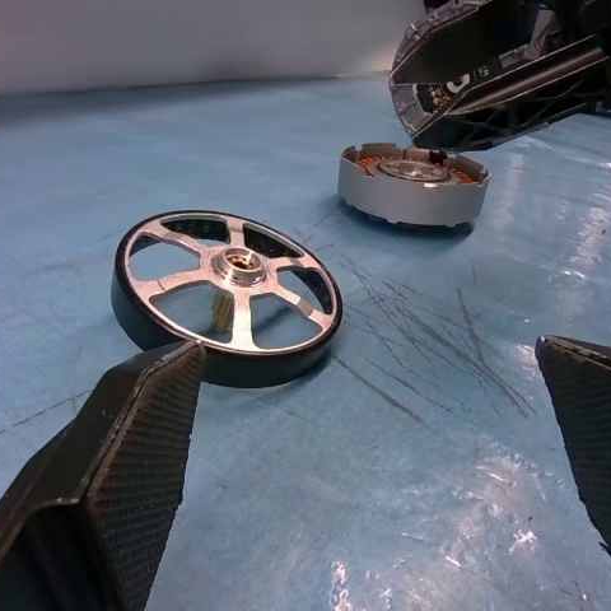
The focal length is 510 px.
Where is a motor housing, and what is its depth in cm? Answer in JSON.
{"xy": [414, 183], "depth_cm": 27.9}
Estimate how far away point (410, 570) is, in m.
0.121
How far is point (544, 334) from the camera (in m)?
0.219
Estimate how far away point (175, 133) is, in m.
0.436
